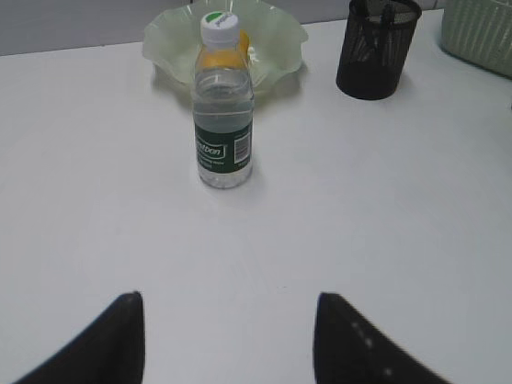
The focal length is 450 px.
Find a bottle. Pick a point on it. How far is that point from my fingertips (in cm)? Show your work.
Where the fingertips would meet: at (226, 324), depth ≈ 12.0 cm
Bottle: at (222, 138), depth ≈ 42.3 cm
Forward = object depth - fingertip depth = 42.3 - 12.0 = 30.3 cm
Right of the fingertips ≈ 0.2 cm
Down from the fingertips ≈ -9.4 cm
Distance = √(forward² + right² + down²) = √(30.3² + 0.2² + (-9.4)²) = 31.7 cm
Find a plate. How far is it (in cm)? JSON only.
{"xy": [282, 41], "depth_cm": 61.1}
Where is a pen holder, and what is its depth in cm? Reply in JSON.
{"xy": [374, 55], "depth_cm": 53.8}
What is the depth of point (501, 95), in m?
0.581
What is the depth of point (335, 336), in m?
0.099
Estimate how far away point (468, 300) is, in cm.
38.8
